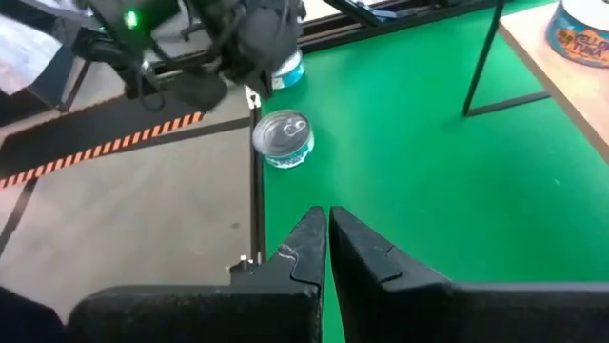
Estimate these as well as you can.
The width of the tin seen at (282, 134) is 8.2 cm.
